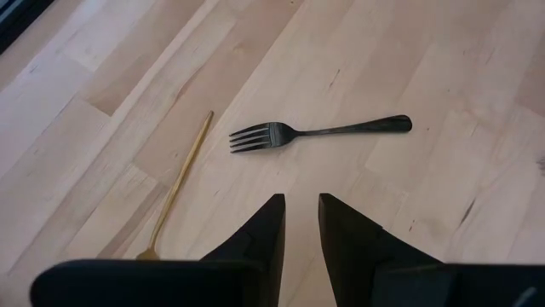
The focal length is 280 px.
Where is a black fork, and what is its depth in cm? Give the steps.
Location: (269, 135)
Opposite edges: (230, 140), (408, 118)
Size in pixels = sqrt((408 - 230)**2 + (140 - 118)**2) = 179 px
Real size ~ 17.2 cm
Distance from the camera = focal length * real size / size in pixels = 280 * 17.2 / 179 = 26.9 cm
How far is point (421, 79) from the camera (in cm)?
27.7
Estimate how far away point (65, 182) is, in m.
0.258
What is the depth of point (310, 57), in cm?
28.6
